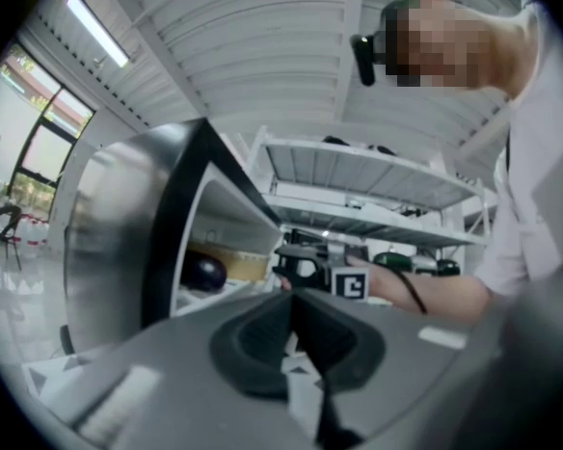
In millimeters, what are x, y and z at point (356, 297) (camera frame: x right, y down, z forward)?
(104, 104, 181)

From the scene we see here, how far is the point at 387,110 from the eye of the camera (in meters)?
1.154

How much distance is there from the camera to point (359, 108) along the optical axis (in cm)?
126.7

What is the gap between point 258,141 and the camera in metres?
0.910

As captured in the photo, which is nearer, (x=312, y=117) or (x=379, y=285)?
(x=379, y=285)

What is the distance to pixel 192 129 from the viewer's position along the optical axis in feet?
0.239

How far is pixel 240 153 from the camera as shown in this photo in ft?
17.571

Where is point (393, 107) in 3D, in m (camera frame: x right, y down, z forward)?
(1.257, -1.327, 1.080)

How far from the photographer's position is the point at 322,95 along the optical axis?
1.284m

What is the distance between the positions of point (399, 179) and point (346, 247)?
1097 mm

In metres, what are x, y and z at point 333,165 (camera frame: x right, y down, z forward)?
(0.382, -0.446, 0.991)

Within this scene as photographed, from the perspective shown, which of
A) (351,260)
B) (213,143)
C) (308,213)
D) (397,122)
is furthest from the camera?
(397,122)

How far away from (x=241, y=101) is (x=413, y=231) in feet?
7.688

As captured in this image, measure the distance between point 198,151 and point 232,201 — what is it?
0.279 ft

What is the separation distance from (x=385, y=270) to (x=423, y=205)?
5.432 feet

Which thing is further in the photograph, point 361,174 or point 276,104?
point 276,104

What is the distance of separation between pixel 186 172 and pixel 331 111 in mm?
2045

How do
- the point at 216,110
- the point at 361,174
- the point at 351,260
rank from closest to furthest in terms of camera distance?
the point at 351,260 → the point at 361,174 → the point at 216,110

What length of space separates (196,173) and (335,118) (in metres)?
1.855

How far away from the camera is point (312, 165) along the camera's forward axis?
106.8 centimetres

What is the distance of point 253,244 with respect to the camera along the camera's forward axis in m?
0.454

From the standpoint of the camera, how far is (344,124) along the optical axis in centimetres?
137.0

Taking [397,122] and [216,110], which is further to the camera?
[216,110]
